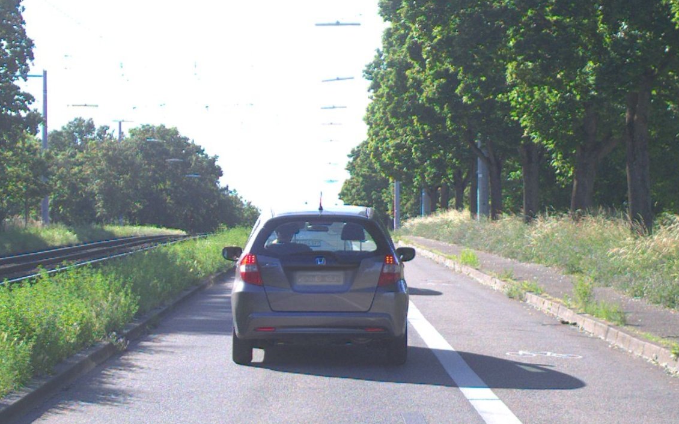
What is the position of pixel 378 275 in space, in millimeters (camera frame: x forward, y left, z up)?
(18444, -350, -568)

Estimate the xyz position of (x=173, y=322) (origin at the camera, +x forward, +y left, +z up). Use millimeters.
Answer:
(25359, 2038, -1357)

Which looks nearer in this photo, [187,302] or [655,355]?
[655,355]

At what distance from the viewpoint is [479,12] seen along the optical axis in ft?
139

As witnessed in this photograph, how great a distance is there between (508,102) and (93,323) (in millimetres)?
45503

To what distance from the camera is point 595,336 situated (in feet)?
80.8

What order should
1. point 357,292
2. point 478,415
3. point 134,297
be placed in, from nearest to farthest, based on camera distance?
1. point 478,415
2. point 357,292
3. point 134,297

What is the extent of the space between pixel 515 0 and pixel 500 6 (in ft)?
2.71

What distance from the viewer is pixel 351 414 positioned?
14.9 m

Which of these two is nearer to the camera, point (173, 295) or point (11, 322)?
point (11, 322)

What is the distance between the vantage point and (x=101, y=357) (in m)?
18.5

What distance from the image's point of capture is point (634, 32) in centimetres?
3978

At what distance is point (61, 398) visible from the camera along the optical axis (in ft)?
51.7

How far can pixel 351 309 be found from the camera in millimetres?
18366

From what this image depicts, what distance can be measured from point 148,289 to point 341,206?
6423 millimetres

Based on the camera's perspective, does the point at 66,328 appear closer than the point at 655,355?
Yes

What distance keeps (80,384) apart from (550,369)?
4.75 metres

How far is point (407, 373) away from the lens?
1853 centimetres

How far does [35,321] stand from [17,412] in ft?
9.51

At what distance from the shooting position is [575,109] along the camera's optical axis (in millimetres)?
55209

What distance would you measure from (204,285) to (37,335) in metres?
16.8

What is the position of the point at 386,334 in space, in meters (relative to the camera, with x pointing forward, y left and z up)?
(18.42, -0.42, -1.09)

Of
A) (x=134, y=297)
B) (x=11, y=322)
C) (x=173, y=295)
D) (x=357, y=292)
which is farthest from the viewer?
(x=173, y=295)
